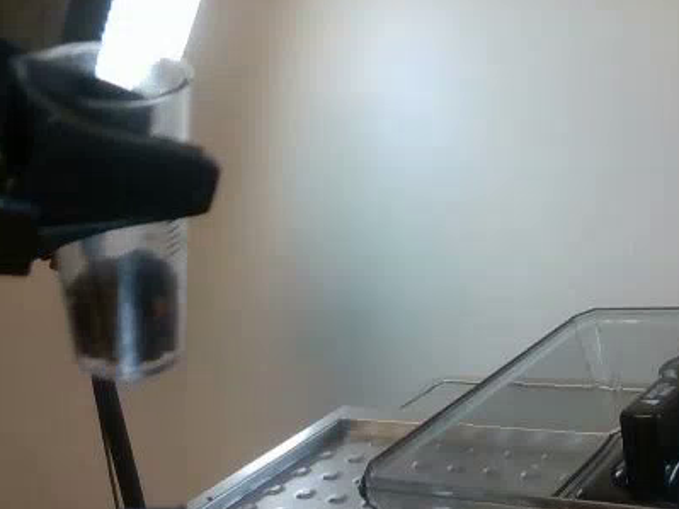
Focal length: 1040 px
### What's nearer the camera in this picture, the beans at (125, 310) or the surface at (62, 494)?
beans at (125, 310)

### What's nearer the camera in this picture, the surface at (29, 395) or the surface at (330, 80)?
surface at (330, 80)

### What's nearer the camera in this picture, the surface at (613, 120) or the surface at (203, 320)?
surface at (613, 120)

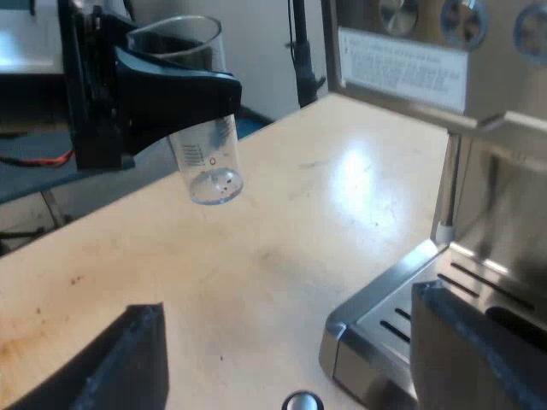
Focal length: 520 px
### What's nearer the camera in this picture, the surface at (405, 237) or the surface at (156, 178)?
surface at (405, 237)

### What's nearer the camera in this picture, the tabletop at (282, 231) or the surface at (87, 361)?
surface at (87, 361)

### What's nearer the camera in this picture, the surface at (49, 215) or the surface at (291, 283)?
surface at (291, 283)

